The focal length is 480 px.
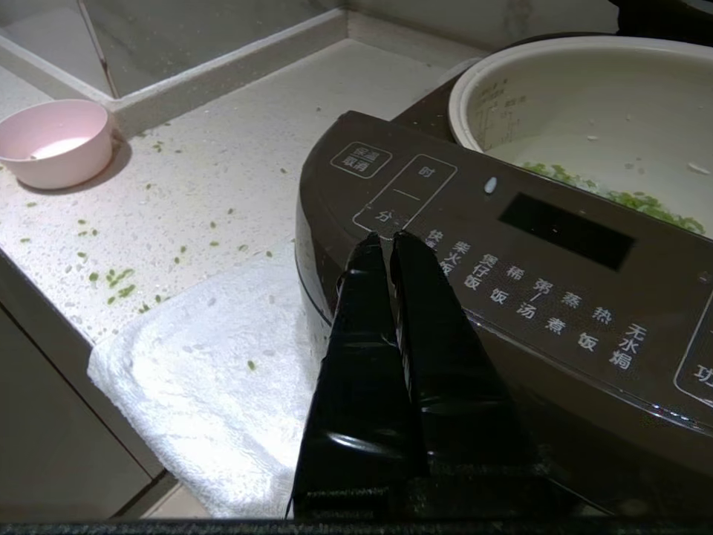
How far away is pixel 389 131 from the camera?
0.664 ft

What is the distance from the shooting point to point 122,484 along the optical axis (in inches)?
35.47

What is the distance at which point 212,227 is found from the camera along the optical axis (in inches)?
18.13

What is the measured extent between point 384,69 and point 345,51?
8.7 cm

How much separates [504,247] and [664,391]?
0.06 metres

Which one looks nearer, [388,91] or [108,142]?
[108,142]

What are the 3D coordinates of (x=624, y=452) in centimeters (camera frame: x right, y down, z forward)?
(7.1, 4.9, 12.5)

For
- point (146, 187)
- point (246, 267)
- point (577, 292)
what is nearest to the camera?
point (577, 292)

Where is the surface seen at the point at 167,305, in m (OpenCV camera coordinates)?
(-0.154, 0.032, 0.393)

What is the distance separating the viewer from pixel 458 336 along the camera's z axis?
0.314 feet

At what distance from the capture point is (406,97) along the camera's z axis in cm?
63.5

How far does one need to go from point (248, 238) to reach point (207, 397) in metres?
0.17

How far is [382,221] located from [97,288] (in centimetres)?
33.9

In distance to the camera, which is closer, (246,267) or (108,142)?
(246,267)

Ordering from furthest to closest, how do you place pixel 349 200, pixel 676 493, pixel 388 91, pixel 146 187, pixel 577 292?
pixel 388 91, pixel 146 187, pixel 349 200, pixel 577 292, pixel 676 493

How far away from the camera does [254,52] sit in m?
0.65

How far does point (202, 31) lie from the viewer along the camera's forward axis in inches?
23.46

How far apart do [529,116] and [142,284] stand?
0.35m

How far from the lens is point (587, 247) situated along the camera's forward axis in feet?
0.52

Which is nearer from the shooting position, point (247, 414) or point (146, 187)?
point (247, 414)

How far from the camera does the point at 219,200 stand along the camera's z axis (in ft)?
1.60

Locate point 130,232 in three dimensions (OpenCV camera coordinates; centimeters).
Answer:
(-21.6, -3.3, 45.9)

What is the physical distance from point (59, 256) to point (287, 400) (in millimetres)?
274
